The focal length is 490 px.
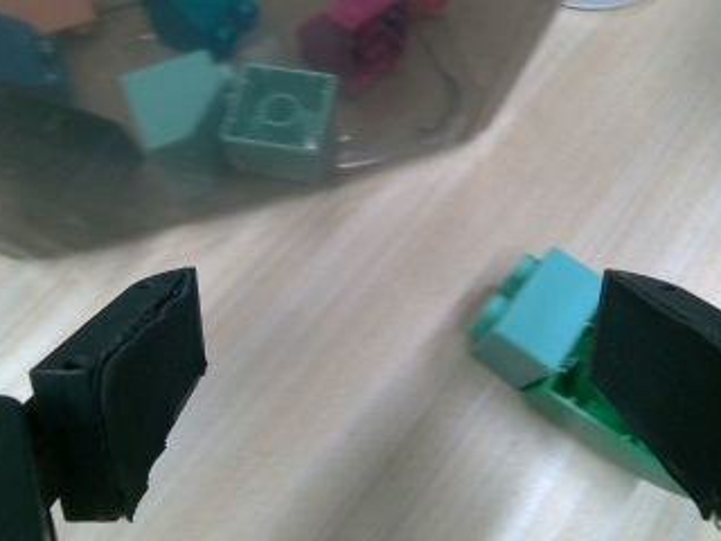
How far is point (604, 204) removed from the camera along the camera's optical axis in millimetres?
180

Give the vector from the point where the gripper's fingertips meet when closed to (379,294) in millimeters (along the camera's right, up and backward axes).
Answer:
(-1, -1, -53)

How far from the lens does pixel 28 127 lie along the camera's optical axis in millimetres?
110

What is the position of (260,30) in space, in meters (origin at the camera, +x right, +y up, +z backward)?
(-0.022, 0.052, -0.105)

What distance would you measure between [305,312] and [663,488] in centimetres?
11.9

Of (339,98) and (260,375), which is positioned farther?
(260,375)

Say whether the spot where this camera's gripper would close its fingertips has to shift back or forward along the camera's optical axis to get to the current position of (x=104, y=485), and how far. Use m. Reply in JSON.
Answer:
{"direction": "back", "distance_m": 0.049}

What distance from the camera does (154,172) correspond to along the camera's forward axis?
0.142 meters

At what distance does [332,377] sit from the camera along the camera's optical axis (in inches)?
6.17

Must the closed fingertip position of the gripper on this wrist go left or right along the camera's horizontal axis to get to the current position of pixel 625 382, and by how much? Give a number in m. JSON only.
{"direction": "right", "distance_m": 0.038}

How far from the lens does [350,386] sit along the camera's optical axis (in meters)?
0.156

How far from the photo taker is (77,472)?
0.065 m

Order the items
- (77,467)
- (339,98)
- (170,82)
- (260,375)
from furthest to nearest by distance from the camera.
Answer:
(260,375) → (339,98) → (170,82) → (77,467)

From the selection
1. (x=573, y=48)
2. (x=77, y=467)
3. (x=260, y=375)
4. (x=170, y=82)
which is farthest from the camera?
(x=573, y=48)

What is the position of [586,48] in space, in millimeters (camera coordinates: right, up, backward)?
(96, 94, -208)

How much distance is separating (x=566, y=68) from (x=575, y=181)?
5.5 cm

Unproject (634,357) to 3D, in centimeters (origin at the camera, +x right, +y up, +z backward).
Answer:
(4.7, -1.5, -8.4)

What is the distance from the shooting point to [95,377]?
0.205 ft

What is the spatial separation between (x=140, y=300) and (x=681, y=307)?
0.287 feet

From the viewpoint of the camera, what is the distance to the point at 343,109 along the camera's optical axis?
0.141 meters

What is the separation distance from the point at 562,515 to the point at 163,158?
0.505 ft

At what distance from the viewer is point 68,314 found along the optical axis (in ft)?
0.538

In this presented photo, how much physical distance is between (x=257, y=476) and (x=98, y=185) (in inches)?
3.84

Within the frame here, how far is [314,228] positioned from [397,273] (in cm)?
3.4

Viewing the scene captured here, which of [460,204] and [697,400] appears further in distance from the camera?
[460,204]

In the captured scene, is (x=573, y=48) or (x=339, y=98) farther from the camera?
(x=573, y=48)

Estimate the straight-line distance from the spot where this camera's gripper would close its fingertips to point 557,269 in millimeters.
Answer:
53
